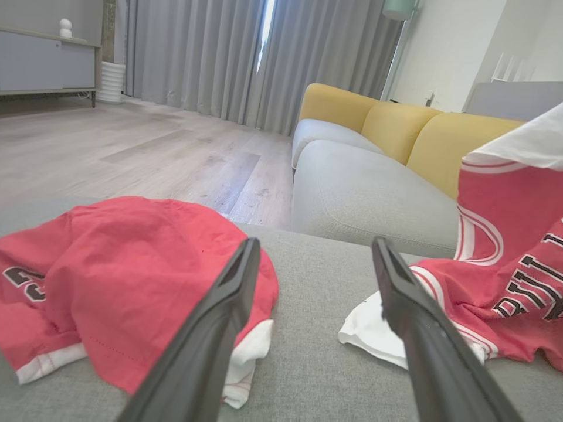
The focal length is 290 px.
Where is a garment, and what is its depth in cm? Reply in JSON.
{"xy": [93, 282], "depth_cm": 16.9}
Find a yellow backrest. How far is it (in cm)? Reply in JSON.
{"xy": [396, 121], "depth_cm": 189.9}
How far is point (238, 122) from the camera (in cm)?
343.1
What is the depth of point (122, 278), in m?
0.18
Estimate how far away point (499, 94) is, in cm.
146.6
